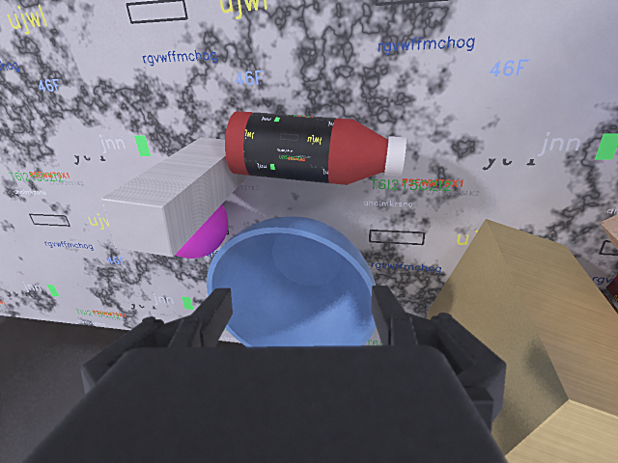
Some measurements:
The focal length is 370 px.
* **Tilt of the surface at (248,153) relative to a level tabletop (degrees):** 1
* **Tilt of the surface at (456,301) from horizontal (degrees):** 90
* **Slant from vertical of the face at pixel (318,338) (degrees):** 19
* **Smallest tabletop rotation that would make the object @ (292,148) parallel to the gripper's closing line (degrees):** 3
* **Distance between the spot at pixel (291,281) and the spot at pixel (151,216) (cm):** 20.3
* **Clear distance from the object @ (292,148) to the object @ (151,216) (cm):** 0.4
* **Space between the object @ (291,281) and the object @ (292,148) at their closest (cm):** 3.1
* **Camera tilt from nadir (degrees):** 32
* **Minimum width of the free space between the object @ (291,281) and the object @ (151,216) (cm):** 2.5
